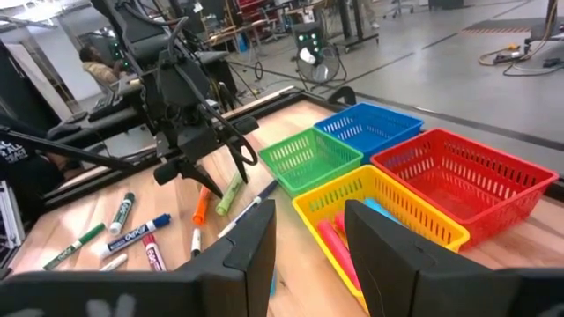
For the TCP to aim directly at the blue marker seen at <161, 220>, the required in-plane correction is 21.5cm to the left and 20.8cm down.
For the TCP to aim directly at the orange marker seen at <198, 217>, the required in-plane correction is 14.6cm to the left and 19.2cm down.
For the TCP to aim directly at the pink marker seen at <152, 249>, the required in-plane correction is 20.1cm to the left and 21.2cm down.
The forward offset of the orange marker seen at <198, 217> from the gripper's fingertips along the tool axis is 30.2cm.
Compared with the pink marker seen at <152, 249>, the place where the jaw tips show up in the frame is higher.
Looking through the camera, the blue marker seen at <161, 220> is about 48.0cm away.
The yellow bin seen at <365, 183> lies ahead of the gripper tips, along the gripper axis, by 23.7cm.
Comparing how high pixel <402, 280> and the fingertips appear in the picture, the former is lower.
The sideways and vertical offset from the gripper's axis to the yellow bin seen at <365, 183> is 9.5cm to the right and 10.1cm down.
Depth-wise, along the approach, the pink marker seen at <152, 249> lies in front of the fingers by 24.5cm.
